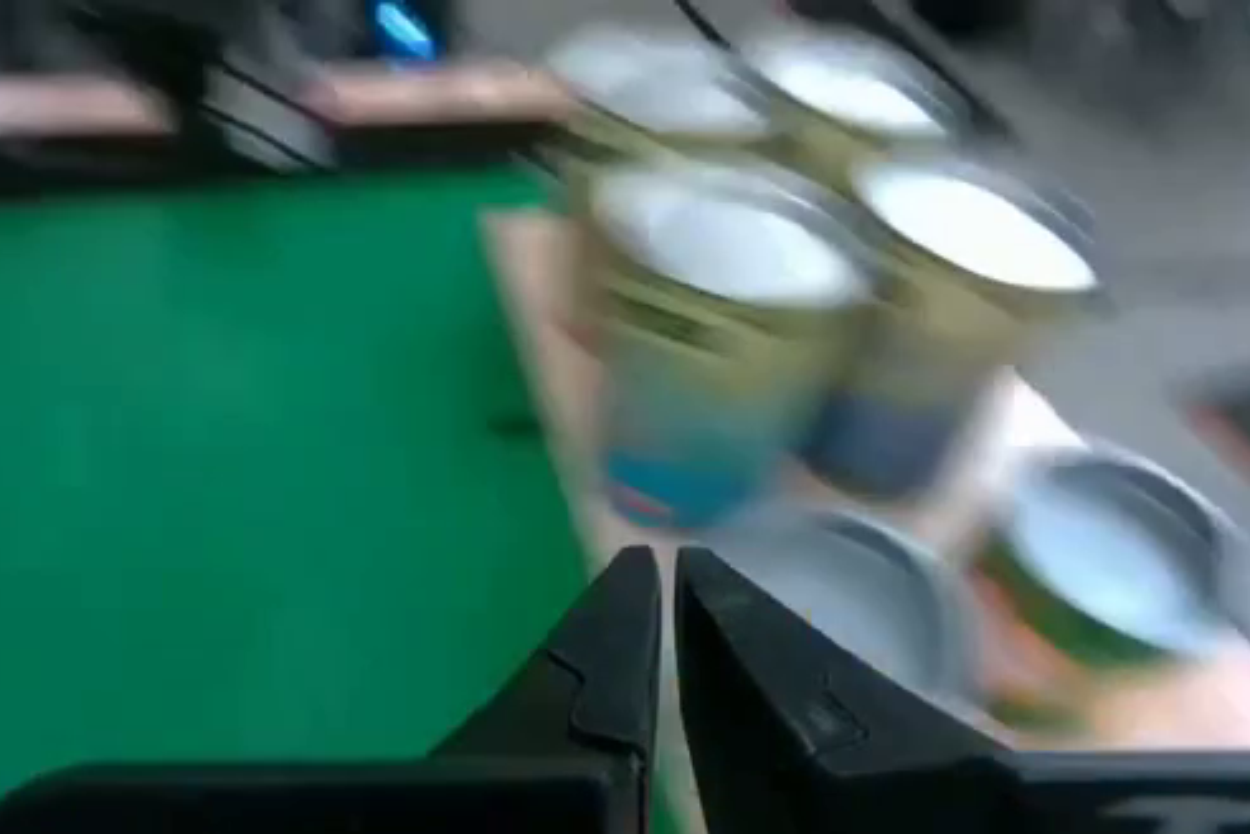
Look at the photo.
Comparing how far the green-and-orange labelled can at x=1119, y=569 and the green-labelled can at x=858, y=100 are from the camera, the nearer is the green-and-orange labelled can.
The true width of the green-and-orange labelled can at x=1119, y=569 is 6.9 cm.
